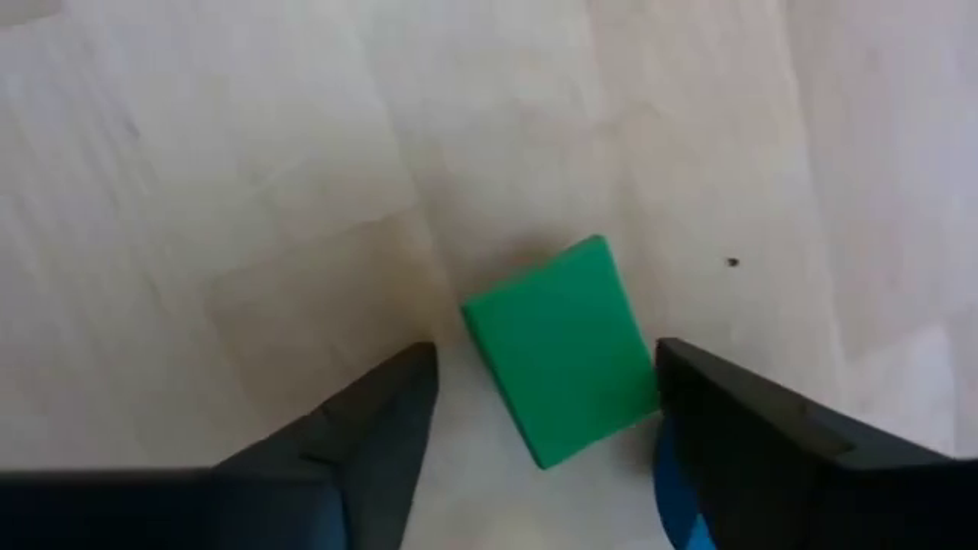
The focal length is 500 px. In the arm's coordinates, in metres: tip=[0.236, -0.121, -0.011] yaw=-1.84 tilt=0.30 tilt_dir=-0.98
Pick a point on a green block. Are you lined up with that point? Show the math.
Green block: pixel (552, 321)
Spot straight below the gripper: (538, 363)
Offset right in the picture ≈ -0.003 m
Offset up in the picture ≈ 0.014 m
Picture right, in the arm's axes = (cos(yaw), sin(yaw)) = (cos(-1.84), sin(-1.84)) = (-0.266, -0.964)
Picture up, in the arm's axes = (-sin(yaw), cos(yaw)) = (0.964, -0.266)
Move = offset right × picture right + offset up × picture up = -0.003 × (-0.266, -0.964) + 0.014 × (0.964, -0.266) = (0.014, -0.001) m
New position = tip + move = (0.236, -0.121) + (0.014, -0.001) = (0.250, -0.122) m
Distance to move = √(0.014² + (-0.001)²) = 0.014 m
Lined up (within 0.02 m)? 0.014 < 0.02, so yes
